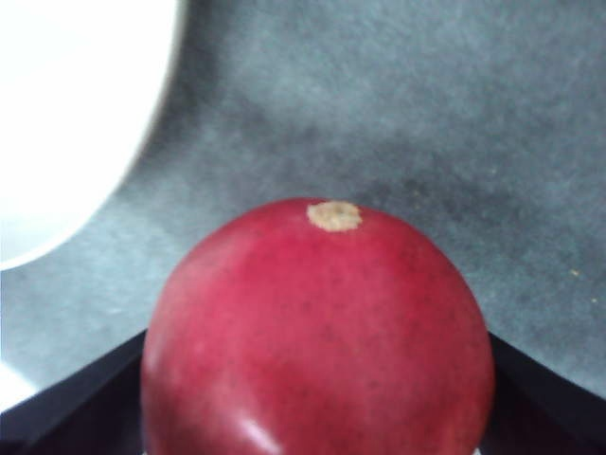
measured distance the spot at column 387, row 307 to the spot at column 245, row 218 (cm) = 3.4
the spot at column 300, row 431 depth value (cm) = 5.7
the spot at column 290, row 332 distance from viewpoint (cm) = 6.3
far object the spot at column 501, row 212 vs the spot at column 194, row 354 = spot at column 501, row 212
camera-to-spot at column 210, row 254 distance (cm) = 7.7
the spot at column 245, row 218 distance to camera (cm) = 8.4
